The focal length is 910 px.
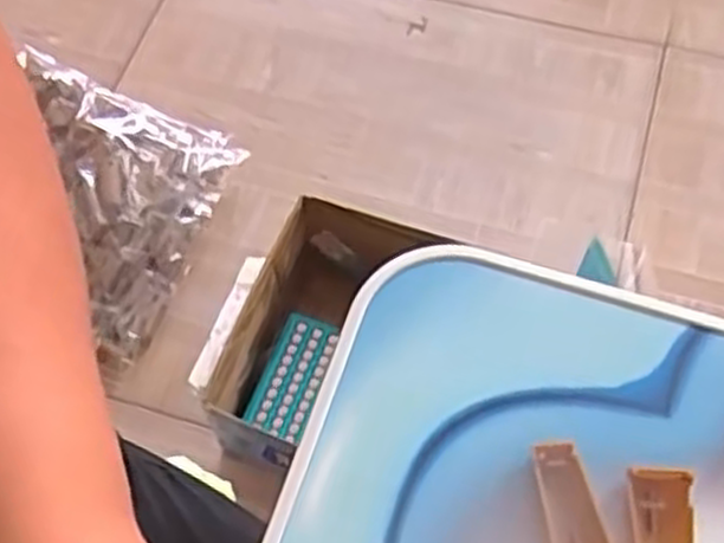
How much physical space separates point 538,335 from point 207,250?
0.66 metres

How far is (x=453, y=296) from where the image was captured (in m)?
0.34

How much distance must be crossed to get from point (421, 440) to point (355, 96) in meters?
0.77

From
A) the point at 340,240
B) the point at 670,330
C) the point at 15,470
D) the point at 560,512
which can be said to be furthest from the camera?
the point at 340,240

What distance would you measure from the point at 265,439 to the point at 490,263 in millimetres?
441

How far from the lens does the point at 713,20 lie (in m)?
1.19

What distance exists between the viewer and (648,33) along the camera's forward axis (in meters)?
1.12

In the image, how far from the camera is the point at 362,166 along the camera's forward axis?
1.01 m

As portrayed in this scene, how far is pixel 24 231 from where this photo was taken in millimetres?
263

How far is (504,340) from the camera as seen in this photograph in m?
0.34

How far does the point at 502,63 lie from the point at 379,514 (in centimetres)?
84.6

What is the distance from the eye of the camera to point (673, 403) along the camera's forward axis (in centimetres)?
32.7

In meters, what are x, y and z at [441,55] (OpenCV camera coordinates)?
(0.091, -0.249, 1.076)

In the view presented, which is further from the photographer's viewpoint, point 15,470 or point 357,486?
point 357,486

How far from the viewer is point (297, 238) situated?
843 mm

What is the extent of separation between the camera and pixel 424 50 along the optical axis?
1081 millimetres

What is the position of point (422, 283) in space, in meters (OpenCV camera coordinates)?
(0.023, 0.005, 0.345)

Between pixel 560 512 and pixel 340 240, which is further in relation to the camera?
pixel 340 240

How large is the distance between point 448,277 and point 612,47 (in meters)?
0.85

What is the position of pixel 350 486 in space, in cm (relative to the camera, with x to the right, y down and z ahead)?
(-0.4, 7.4, 31.0)

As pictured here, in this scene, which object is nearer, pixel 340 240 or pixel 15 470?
pixel 15 470

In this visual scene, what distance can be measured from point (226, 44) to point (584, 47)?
42.7cm

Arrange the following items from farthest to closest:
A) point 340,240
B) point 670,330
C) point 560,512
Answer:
point 340,240
point 670,330
point 560,512
